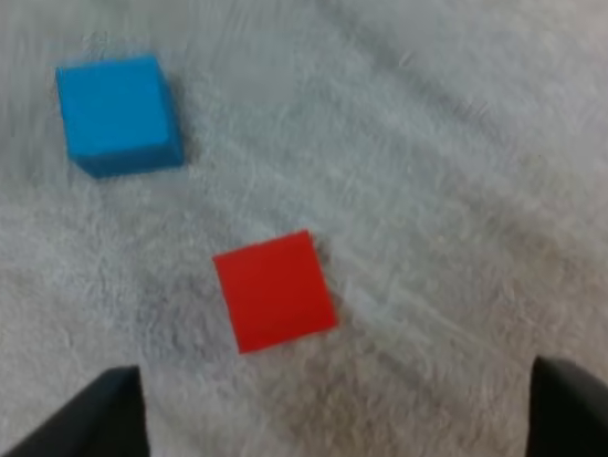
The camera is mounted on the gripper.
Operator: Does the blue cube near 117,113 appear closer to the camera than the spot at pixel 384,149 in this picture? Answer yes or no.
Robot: Yes
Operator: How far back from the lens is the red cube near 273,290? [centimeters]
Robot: About 28.1 cm
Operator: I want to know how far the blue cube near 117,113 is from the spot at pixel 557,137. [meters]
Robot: About 0.192 m
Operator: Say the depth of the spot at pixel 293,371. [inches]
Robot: About 11.3 in
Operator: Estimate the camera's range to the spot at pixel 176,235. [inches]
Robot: About 11.5 in
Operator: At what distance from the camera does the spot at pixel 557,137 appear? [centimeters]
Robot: About 30.7 cm
